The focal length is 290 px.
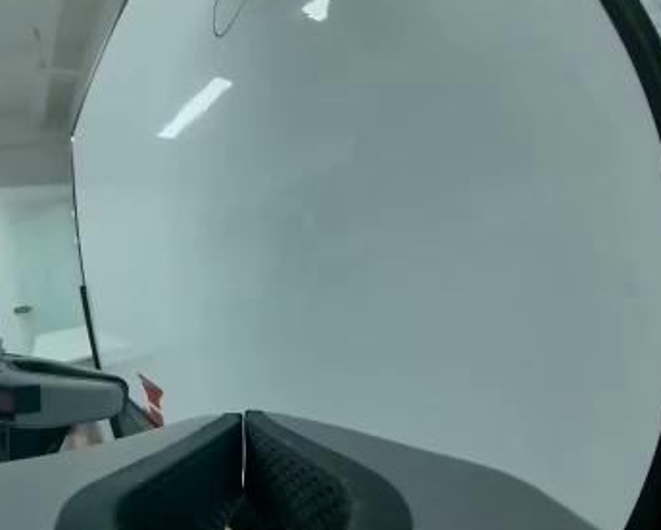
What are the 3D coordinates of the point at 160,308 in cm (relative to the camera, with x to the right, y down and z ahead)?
(-24.9, 6.6, 37.7)

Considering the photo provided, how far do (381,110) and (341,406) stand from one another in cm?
20.3

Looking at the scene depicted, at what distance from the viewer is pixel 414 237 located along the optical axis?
16.8cm

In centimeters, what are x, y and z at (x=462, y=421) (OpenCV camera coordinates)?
(8.1, 9.0, 16.0)

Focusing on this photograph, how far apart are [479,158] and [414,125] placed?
0.132 ft

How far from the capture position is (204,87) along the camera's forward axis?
259mm

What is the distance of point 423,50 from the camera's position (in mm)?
146

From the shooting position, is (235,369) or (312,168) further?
(235,369)

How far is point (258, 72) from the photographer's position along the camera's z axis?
21.5 cm

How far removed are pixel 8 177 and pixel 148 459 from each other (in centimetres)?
383.6

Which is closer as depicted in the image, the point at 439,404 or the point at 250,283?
the point at 439,404

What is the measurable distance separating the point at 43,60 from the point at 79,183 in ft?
6.893

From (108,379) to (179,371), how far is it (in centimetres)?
22.0

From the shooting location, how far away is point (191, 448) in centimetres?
6.9

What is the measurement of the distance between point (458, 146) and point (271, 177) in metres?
0.137

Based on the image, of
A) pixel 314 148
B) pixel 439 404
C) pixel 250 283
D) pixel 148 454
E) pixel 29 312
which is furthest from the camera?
pixel 29 312

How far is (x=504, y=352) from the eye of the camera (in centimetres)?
14.6

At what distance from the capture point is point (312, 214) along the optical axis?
0.673 ft

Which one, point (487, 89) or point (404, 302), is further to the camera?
point (404, 302)

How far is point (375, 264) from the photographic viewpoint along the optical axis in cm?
18.3

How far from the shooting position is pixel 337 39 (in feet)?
0.566

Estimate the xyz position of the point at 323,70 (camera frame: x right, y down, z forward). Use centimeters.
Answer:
(0.1, -13.5, 18.3)

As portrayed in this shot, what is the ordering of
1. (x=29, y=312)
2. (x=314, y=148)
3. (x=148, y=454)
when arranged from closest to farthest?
(x=148, y=454) → (x=314, y=148) → (x=29, y=312)
